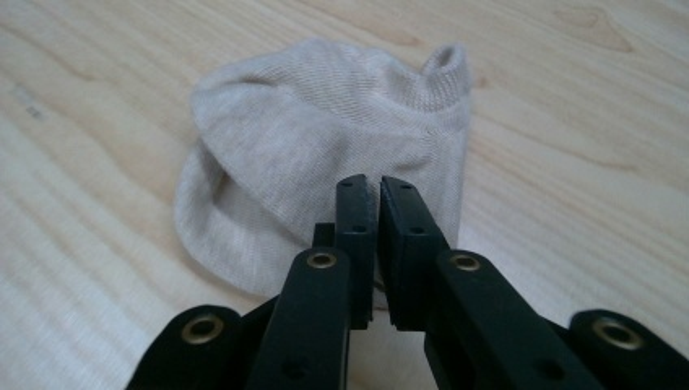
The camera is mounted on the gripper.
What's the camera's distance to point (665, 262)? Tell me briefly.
Roughly 12.3 centimetres from the viewpoint.
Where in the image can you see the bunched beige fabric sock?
(325, 137)
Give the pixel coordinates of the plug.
This image doesn't seem to have a plug in it.
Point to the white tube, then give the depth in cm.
This image doesn't seem to have a white tube in it.
